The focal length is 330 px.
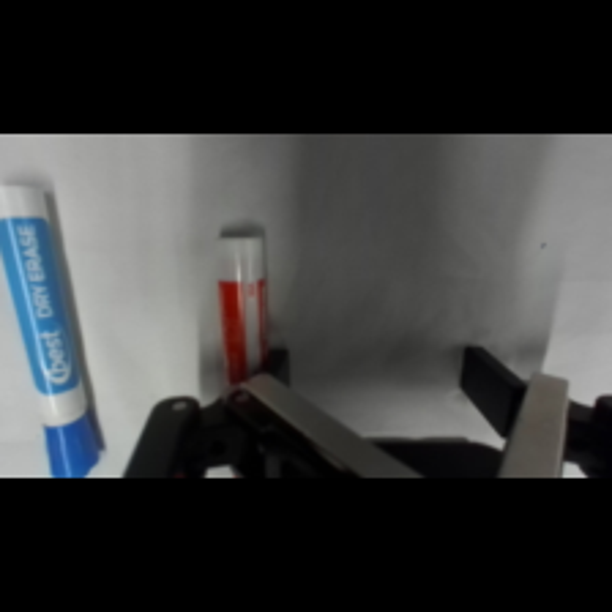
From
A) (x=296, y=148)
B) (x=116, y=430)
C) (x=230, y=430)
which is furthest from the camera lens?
(x=116, y=430)

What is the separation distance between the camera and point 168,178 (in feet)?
0.413

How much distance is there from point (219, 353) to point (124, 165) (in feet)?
0.268

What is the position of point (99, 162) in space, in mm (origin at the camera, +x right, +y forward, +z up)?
(-78, 124, 55)

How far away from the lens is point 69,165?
123mm

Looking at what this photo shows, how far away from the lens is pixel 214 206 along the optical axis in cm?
12.9

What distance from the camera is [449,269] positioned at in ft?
0.455

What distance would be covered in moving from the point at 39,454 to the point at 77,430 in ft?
0.104

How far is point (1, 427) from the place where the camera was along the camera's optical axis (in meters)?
0.144

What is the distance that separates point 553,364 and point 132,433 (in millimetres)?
192

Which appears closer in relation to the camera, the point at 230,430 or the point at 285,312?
the point at 230,430

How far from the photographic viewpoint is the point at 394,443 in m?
0.085

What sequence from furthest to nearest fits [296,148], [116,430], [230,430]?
[116,430] > [296,148] > [230,430]

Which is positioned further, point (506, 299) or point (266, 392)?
point (506, 299)

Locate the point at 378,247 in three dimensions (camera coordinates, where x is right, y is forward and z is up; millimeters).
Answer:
(29, 135, 26)

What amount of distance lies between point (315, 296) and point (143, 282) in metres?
0.070

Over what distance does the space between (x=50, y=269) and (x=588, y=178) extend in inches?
8.43

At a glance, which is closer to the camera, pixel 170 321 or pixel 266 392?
pixel 266 392

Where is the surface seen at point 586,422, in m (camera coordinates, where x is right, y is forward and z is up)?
(0.085, 0.100, -0.034)

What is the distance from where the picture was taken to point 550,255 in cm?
14.0

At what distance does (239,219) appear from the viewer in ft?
0.427

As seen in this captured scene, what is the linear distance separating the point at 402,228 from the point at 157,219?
0.098 meters

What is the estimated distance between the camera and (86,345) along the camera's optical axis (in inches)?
5.42
